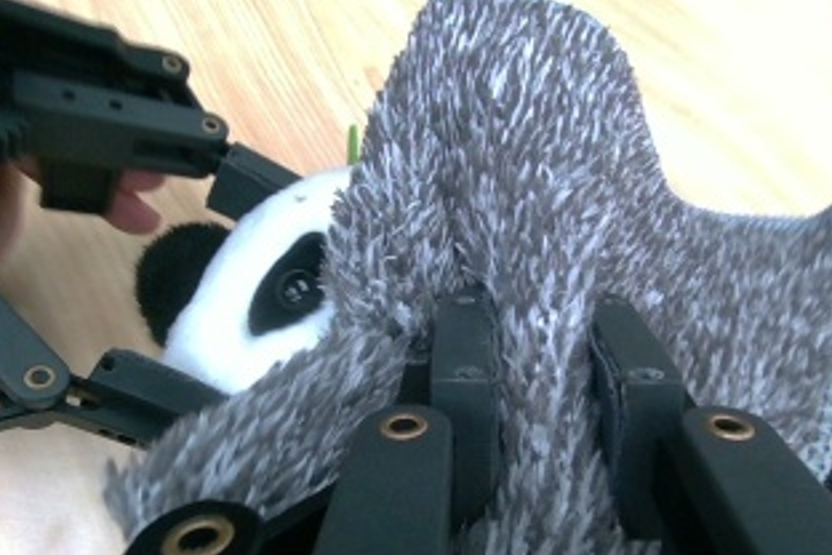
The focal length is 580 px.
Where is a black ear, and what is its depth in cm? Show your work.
Location: (177, 254)
Edges: (143, 317), (196, 224)
Apparent size = √((196 - 143)² + (317 - 224)²) = 107 px
Physical size ≈ 3.1 cm
Distance = focal length × physical size / apparent size = 580 × 3.1 / 107 = 16.8 cm
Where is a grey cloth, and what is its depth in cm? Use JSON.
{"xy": [508, 196], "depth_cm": 9.6}
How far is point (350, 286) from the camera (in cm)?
9.5
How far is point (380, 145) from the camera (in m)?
0.103
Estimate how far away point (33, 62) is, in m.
0.150
